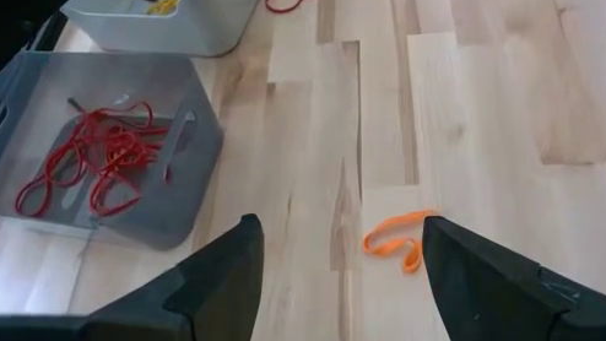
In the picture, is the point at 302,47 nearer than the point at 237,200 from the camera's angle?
No

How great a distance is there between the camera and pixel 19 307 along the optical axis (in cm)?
31.8

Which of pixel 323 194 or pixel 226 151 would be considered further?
pixel 226 151

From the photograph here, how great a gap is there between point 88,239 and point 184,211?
0.099 meters

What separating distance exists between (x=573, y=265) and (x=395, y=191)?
0.123m

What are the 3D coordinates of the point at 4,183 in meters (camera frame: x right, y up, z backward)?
(-0.283, -0.012, -0.377)

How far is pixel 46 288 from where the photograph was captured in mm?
321

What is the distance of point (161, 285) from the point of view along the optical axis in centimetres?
6.8

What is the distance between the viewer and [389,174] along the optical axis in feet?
1.005

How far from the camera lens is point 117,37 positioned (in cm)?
41.6

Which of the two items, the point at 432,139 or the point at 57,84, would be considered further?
the point at 57,84

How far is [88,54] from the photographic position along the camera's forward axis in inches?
12.73

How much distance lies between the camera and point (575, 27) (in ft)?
1.100

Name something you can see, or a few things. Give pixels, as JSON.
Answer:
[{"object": "orange rubber band", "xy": [401, 237]}]

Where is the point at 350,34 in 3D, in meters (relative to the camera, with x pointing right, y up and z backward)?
(0.046, 0.132, -0.384)

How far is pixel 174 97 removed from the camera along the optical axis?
34.9 cm

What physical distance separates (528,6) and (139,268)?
1.334ft

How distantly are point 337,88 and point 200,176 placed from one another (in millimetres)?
142
